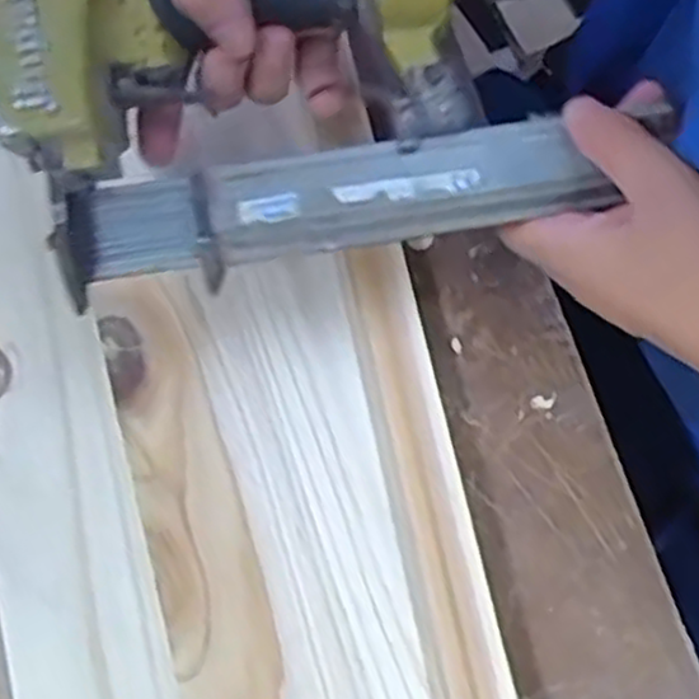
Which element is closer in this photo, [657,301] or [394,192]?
[657,301]

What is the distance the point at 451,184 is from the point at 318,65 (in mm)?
88

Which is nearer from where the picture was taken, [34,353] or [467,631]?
[467,631]

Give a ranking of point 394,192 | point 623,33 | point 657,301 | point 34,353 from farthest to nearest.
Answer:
1. point 623,33
2. point 34,353
3. point 394,192
4. point 657,301

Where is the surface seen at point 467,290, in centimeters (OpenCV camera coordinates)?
(5.7, -2.9, 42.4)

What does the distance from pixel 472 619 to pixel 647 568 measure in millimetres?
78

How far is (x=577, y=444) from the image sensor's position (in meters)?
0.397

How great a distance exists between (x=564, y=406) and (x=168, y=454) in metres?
0.174

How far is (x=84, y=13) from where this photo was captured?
35.2 cm

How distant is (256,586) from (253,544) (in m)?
0.017

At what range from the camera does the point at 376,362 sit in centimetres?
40.1

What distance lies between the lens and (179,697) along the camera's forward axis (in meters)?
0.387

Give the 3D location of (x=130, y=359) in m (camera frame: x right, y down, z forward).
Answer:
(-0.097, 0.002, 0.429)

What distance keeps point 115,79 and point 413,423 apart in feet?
0.619

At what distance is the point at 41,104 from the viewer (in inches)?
13.78

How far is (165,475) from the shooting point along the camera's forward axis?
1.336 feet

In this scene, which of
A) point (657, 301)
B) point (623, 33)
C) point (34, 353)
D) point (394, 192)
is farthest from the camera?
point (623, 33)

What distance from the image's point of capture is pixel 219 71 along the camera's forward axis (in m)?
0.370

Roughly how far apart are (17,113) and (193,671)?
22.8 cm

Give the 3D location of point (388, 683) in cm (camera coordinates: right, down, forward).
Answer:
(1.8, 13.0, 37.6)

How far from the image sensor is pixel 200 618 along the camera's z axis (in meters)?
0.393

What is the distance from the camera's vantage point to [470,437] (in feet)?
1.308

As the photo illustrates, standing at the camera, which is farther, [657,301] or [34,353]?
[34,353]
